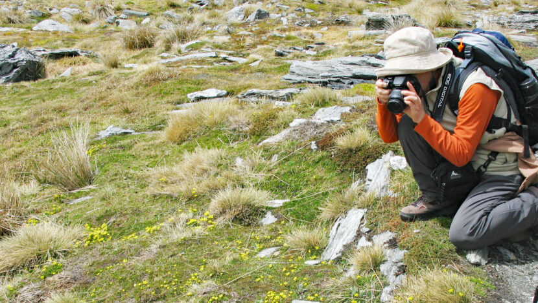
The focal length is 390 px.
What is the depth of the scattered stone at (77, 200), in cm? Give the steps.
Endpoints: (67, 203), (92, 196)
True size: about 36.0 cm
Apparent size = sqrt((92 - 67)^2 + (203 - 196)^2) = 26 px
Depth = focal length * true size / apparent size = 390 * 36.0 / 26 = 540.0 cm
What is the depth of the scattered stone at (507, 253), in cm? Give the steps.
Endpoints: (496, 247), (516, 259)
True size: about 16.6 cm
Apparent size = sqrt((516 - 496)^2 + (259 - 247)^2) = 23 px
Depth = focal length * true size / apparent size = 390 * 16.6 / 23 = 281.5 cm
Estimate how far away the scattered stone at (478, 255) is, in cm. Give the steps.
Endpoints: (465, 256), (488, 256)
True size: about 16.2 cm
Apparent size = 488 - 465 = 23 px
Depth = focal length * true size / apparent size = 390 * 16.2 / 23 = 274.7 cm
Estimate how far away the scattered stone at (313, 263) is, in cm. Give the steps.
Endpoints: (304, 262), (320, 262)
True size: about 14.5 cm
Apparent size = 320 - 304 = 16 px
Depth = focal length * true size / apparent size = 390 * 14.5 / 16 = 353.4 cm
